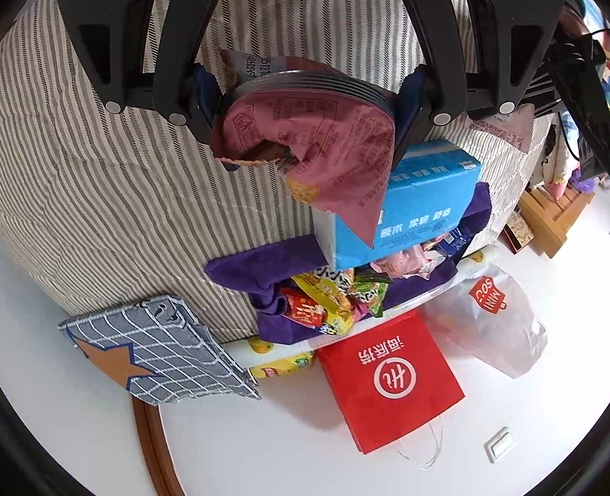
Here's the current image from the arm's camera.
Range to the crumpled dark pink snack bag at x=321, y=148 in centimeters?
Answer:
8.2 cm.
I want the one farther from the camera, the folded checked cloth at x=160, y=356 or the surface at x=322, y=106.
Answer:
The folded checked cloth at x=160, y=356.
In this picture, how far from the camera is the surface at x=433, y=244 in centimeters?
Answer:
29.8 cm.
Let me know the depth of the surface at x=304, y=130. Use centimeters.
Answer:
7.7 cm.
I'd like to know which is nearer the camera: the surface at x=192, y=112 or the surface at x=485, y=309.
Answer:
The surface at x=192, y=112.
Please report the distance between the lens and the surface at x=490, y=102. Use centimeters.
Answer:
5.7 cm.
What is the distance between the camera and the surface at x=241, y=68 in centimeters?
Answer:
7.8 cm.
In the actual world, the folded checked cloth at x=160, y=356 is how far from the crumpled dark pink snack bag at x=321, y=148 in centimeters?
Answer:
38.5 cm.
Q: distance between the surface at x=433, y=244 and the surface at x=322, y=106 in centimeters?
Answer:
28.7 cm.
